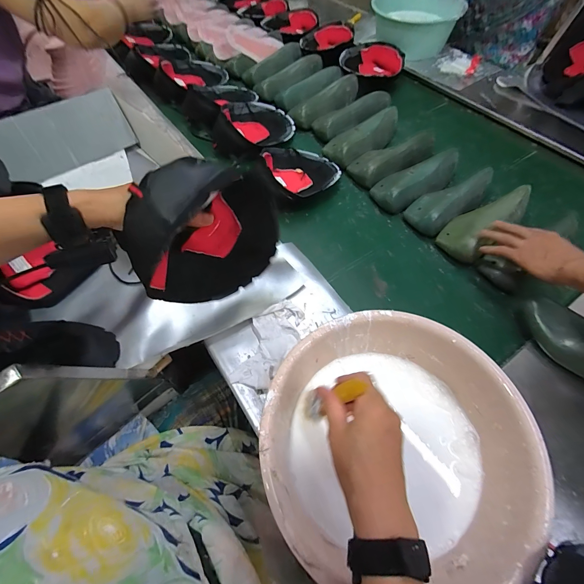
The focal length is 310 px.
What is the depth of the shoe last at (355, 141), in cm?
84.6
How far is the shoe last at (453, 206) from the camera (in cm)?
72.0
